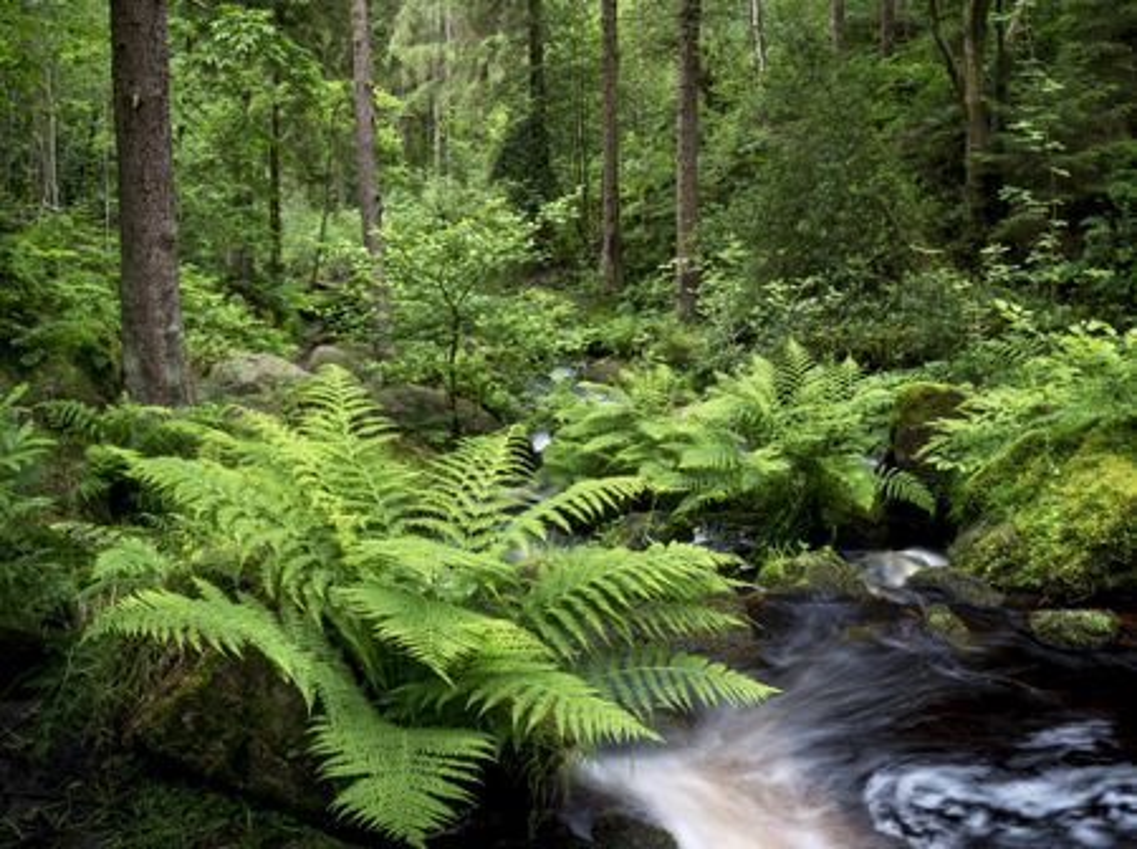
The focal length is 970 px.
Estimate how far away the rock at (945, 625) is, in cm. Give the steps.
Endpoints: (927, 606), (966, 645)
True span ~ 36.1 cm
Apparent span = sqrt((966 - 927)**2 + (645 - 606)**2) = 55 px
Depth = focal length * true span / apparent span = 970 * 36.1 / 55 = 636.7 cm
